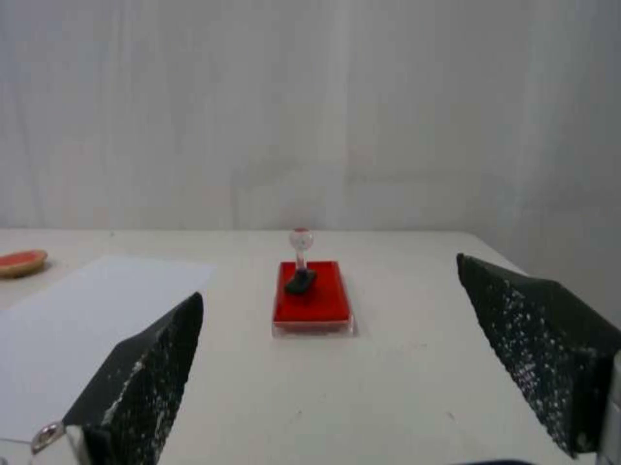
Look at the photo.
(1) Say how much deeper the surface at <433, 226> sits than the surface at <275, 325>. A rough figure will do.
Solution: 31 cm
(2) how far away is the surface at <156, 382> from the camera in this shot
A rough figure will do.
Solution: 9 cm
(3) What is the depth value of the surface at <551, 318>? A rough figure will do.
Solution: 8 cm
(4) I'm trying to tell which is farther from the camera, the surface at <8, 219> or the surface at <19, 402>.
Solution: the surface at <8, 219>
(5) What's the depth to the surface at <189, 332>? A rough figure will do.
Solution: 11 cm
(6) How far apart, point to point, are the surface at <189, 332> and the surface at <19, 402>? A rough figure will do.
Solution: 26 cm
